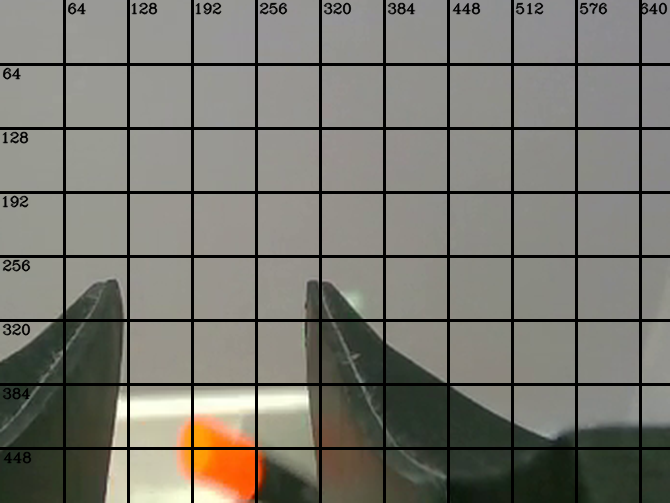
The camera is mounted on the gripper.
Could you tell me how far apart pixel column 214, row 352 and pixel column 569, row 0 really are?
340 mm
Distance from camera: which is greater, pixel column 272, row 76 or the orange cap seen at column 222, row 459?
Pixel column 272, row 76
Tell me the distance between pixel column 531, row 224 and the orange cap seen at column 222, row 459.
283 mm
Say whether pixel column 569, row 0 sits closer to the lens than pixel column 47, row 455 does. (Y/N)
N
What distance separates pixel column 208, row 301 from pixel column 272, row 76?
183 mm
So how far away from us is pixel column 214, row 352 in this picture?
573 mm
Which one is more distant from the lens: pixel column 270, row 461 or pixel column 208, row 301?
Pixel column 208, row 301
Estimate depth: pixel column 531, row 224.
512 mm
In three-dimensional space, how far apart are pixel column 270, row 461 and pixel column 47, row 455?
255 mm
